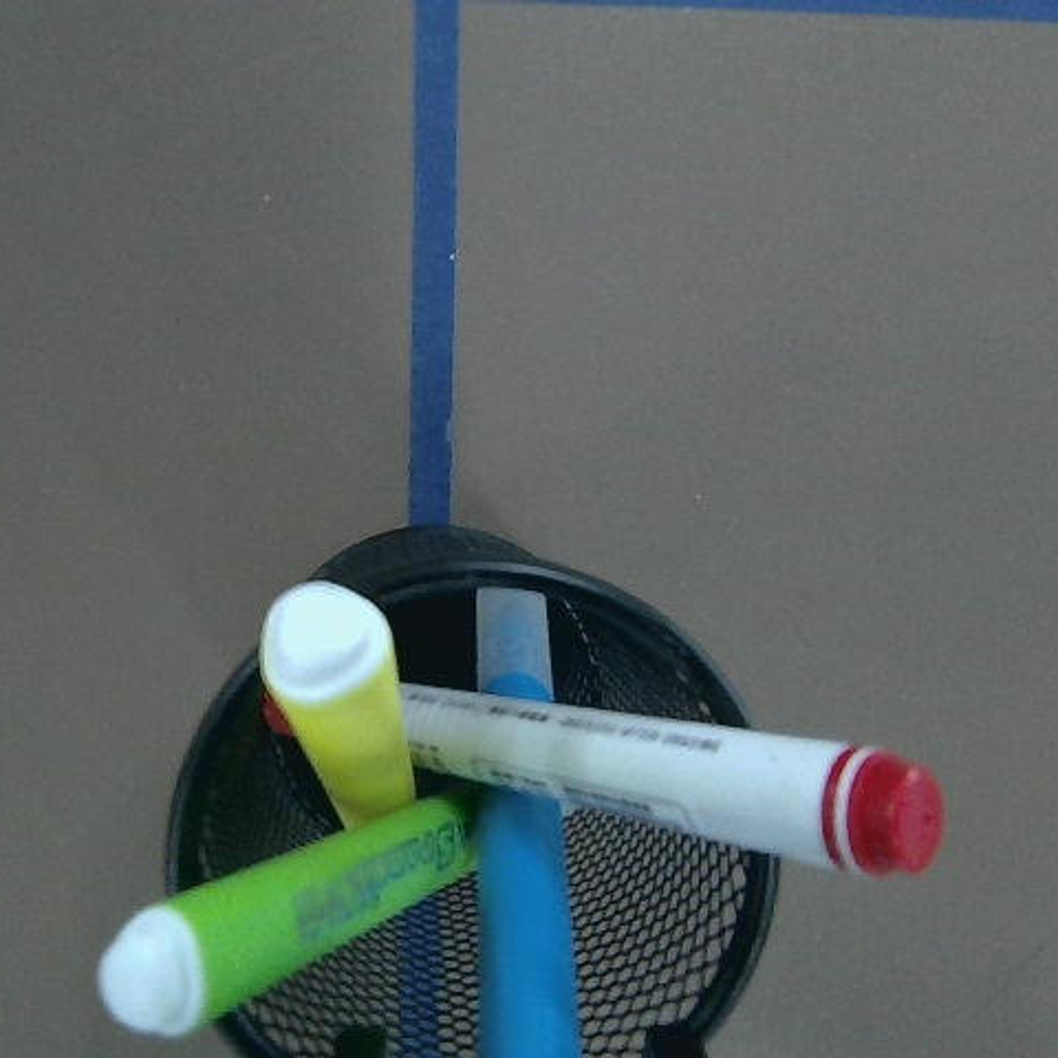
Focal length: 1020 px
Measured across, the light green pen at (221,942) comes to 1.5 cm.
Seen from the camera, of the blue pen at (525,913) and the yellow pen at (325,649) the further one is the blue pen.
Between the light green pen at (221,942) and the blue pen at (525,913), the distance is 5.1 cm.
